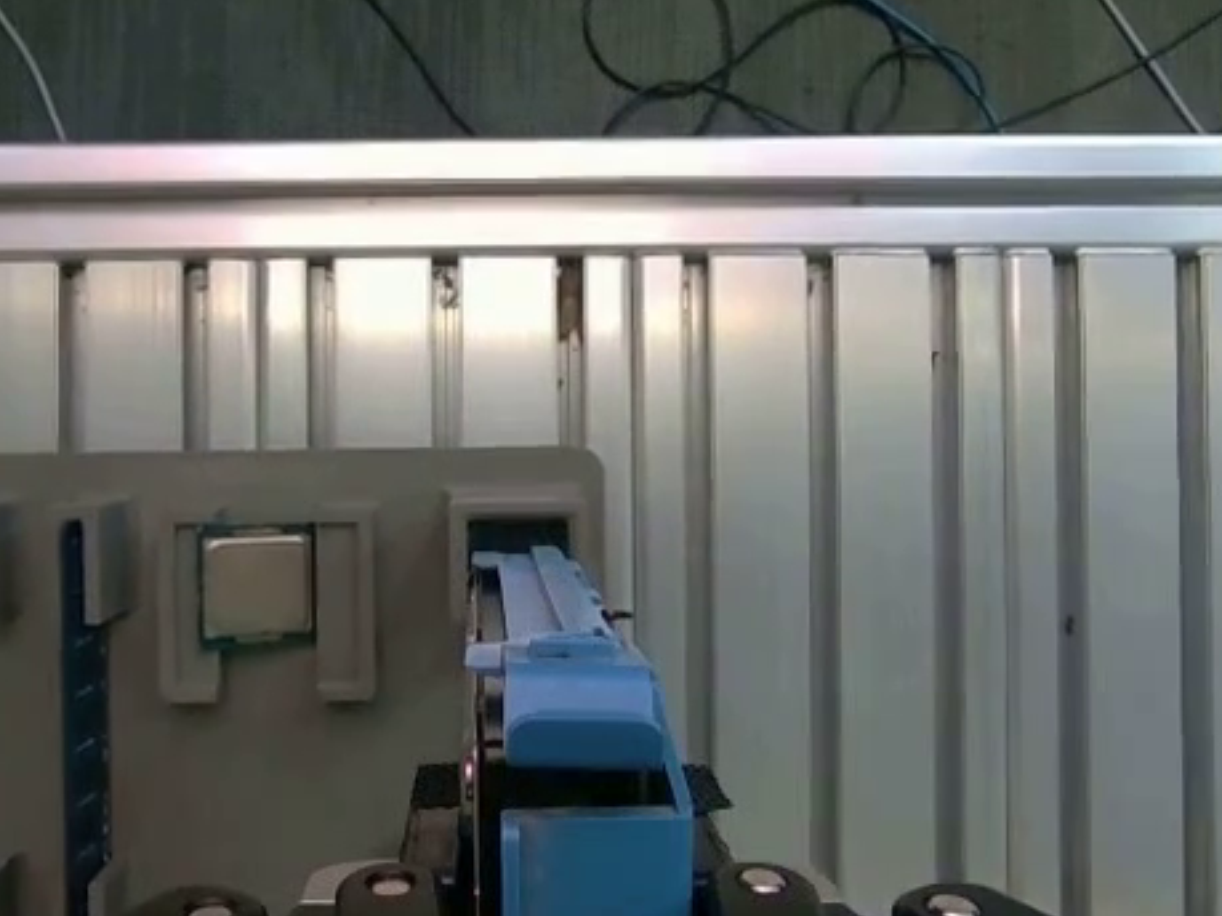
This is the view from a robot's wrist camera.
Estimate the processor chip's real width, not how big it looks in the image. Give it in centimeters.
Looks like 3.3 centimeters.
Which is the more distant of the disk and the processor chip?
The more distant is the processor chip.
Let me check the distance from the disk located at (568, 717) to the processor chip located at (259, 589). Give it in centimeters.
It comes to 20.9 centimeters.
